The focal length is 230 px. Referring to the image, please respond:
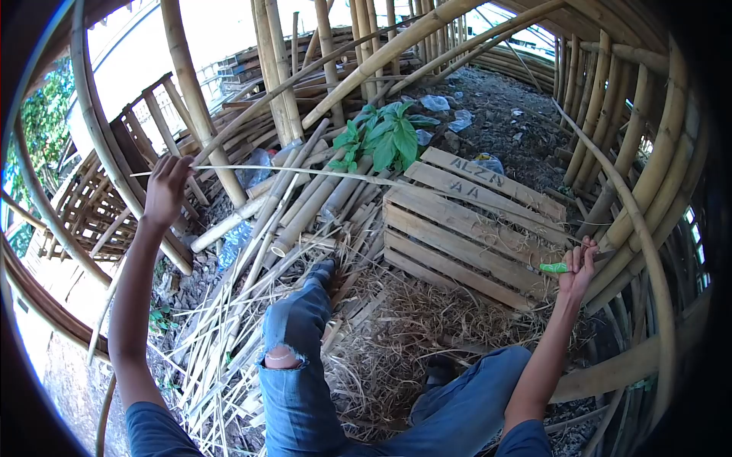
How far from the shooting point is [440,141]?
1576mm

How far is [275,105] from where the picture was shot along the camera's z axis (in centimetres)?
124.3

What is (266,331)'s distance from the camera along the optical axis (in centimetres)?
38.9

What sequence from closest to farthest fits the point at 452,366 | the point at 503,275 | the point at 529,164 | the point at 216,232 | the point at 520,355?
1. the point at 520,355
2. the point at 503,275
3. the point at 452,366
4. the point at 216,232
5. the point at 529,164

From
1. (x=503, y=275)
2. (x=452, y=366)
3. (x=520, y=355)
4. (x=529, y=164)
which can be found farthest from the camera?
(x=529, y=164)

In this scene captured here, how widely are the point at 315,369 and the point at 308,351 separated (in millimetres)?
49

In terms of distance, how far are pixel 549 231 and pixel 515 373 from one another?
0.470 meters

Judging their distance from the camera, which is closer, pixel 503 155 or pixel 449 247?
pixel 449 247

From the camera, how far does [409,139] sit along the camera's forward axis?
42.40 inches

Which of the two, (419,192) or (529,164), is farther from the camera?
(529,164)

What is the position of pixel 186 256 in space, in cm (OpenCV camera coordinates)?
(-101.7, 21.6, 107.1)

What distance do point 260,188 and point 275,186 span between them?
0.389 feet

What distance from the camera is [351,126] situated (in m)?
1.266

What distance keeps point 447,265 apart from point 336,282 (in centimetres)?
44.0

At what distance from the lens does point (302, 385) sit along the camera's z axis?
338 millimetres

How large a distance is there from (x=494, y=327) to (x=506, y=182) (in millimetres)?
519

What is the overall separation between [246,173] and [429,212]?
4.326 ft

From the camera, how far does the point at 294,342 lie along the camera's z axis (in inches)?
14.27

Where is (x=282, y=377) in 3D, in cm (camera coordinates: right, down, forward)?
(-14.5, 29.1, 33.8)

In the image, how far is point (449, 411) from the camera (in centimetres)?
33.2

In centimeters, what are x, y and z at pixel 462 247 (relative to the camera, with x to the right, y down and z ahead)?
(28.8, 8.0, 62.1)

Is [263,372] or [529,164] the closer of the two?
[263,372]

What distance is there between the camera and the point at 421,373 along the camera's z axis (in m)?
0.631
